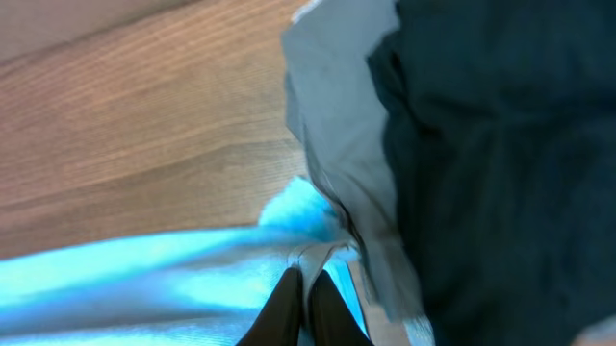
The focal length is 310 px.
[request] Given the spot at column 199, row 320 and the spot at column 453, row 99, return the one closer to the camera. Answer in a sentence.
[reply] The spot at column 453, row 99 is closer.
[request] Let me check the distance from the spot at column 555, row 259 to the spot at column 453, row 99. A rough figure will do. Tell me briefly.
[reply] roughly 0.09m
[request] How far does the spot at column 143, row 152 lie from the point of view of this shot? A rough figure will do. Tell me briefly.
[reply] Estimated at 0.32m.
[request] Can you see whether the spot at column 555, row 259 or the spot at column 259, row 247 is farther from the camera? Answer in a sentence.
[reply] The spot at column 259, row 247 sits farther back.
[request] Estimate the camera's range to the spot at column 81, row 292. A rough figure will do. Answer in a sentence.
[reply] The depth is 0.32m.
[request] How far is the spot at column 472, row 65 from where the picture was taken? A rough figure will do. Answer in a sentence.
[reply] The spot at column 472, row 65 sits about 0.16m away.
